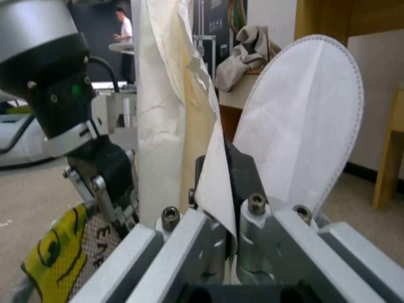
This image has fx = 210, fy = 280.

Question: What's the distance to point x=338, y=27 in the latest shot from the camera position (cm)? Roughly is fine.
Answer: 97

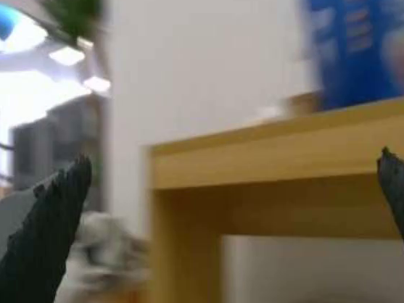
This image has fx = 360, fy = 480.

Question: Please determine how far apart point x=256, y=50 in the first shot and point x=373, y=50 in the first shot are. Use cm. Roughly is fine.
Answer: 58

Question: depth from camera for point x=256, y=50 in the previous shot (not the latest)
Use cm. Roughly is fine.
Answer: 110

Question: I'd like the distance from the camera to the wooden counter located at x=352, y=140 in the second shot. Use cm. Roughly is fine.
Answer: 65

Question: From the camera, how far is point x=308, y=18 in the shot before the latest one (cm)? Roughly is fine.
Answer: 89

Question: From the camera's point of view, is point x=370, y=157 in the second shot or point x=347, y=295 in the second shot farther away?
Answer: point x=347, y=295 in the second shot

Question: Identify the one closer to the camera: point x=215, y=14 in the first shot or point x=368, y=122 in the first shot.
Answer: point x=368, y=122 in the first shot

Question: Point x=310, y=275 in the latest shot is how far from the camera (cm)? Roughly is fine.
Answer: 120

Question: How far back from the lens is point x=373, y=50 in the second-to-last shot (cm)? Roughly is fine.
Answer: 103

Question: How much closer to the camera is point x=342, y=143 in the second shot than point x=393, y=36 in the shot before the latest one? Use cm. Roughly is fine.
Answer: 30

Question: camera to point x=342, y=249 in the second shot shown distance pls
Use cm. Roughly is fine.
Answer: 114

